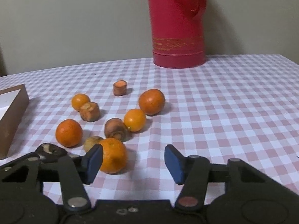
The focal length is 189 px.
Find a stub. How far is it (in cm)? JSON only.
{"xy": [90, 111], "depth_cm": 29.2}
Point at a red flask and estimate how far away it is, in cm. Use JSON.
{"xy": [176, 3], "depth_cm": 39.6}
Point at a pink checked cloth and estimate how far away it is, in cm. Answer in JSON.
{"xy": [226, 109], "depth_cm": 27.8}
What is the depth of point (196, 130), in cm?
24.7
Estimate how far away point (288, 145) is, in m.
0.18
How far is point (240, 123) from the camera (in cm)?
24.3
